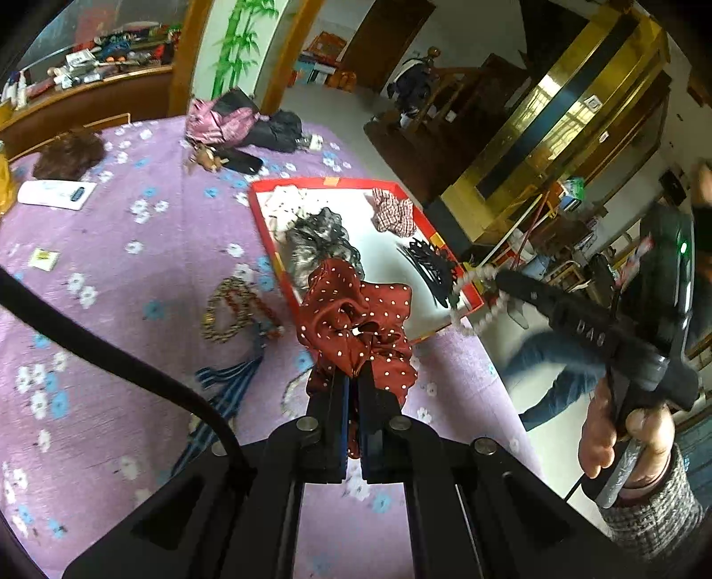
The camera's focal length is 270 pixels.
(1) What's the as-the-crow-flies distance from the white scrunchie at pixel (285, 198) to the dark red polka-dot scrunchie at pixel (356, 316)?
a. 13 centimeters
b. 46 centimeters
c. 7 centimeters
d. 25 centimeters
Solution: d. 25 centimeters
(2) Which is nearer to the camera, would you say: the point at (422, 198) or the white scrunchie at pixel (285, 198)?
a. the white scrunchie at pixel (285, 198)
b. the point at (422, 198)
Solution: a. the white scrunchie at pixel (285, 198)
(3) How far is the point at (510, 94) to the grey scrunchie at pixel (321, 241)?
a. 677 centimeters
b. 374 centimeters
Solution: b. 374 centimeters
(4) Depth estimate for the plaid scrunchie at pixel (394, 214), please.
a. 153 centimeters
b. 40 centimeters
c. 78 centimeters
Solution: b. 40 centimeters
(5) Is the grey scrunchie at pixel (321, 241) more remote from the camera than the red tray at pixel (260, 223)?
a. Yes
b. No
Solution: b. No
(6) Give me the depth of the dark red polka-dot scrunchie at pixel (356, 316).
a. 23 centimeters
b. 12 centimeters
Solution: b. 12 centimeters
